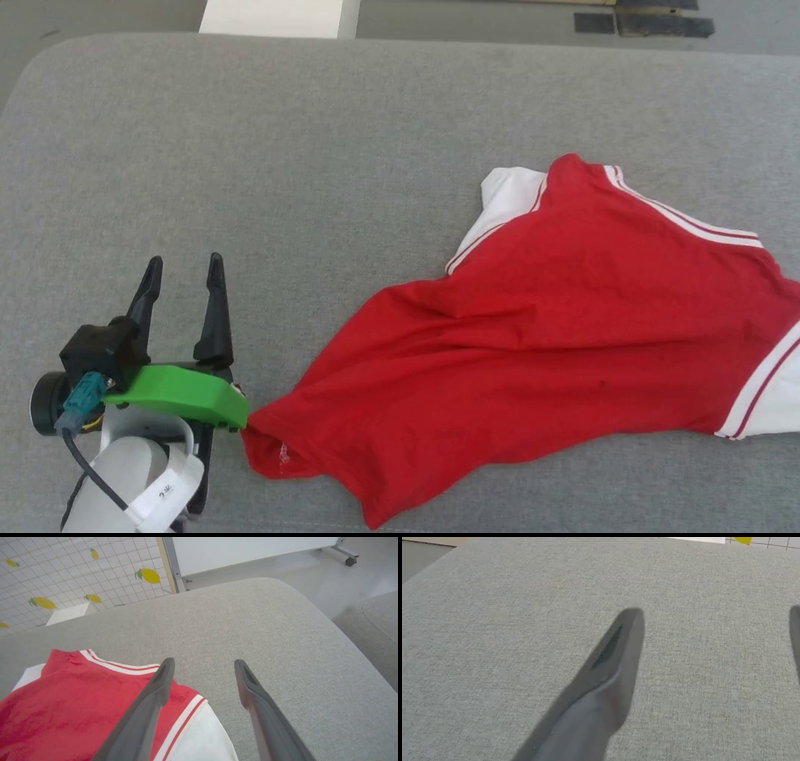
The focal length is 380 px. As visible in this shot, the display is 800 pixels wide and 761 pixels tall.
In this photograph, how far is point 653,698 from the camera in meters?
0.23

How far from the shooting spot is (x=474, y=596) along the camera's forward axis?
0.35m

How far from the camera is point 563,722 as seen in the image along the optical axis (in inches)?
3.02

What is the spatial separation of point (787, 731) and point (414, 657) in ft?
0.84

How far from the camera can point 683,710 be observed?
227 mm

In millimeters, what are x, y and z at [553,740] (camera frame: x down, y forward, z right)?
(16, 73, -8)

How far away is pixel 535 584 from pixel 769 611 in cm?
20.6

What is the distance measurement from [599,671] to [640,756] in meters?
0.14

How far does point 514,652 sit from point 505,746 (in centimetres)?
7.4

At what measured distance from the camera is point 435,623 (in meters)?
0.33

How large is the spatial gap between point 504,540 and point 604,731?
0.40 metres

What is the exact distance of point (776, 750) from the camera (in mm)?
199

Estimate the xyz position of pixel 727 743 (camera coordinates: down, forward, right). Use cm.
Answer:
(5.4, 20.7, 7.0)

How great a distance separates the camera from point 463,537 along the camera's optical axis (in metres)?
1.11

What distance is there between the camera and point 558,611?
1.034ft

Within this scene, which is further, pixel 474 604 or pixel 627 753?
pixel 474 604

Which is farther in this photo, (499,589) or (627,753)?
(499,589)

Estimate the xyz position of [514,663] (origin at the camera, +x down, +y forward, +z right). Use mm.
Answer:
(8, 277, -56)

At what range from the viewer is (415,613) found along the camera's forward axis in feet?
1.13

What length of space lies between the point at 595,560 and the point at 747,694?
21.3 cm
